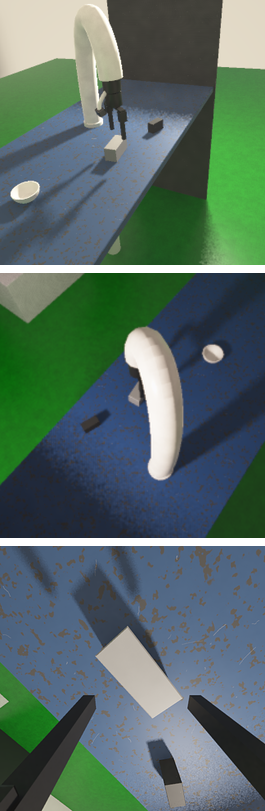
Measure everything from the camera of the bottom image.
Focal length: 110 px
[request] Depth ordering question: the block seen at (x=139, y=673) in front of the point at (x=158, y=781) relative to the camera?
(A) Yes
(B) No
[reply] A
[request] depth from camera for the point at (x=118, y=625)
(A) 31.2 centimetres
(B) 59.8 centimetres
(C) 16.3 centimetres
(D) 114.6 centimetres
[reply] C
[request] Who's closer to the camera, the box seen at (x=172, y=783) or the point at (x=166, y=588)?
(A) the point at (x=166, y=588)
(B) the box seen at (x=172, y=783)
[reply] A
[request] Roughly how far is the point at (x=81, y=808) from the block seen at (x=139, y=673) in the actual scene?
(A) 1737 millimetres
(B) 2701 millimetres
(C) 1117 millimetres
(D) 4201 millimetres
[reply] B
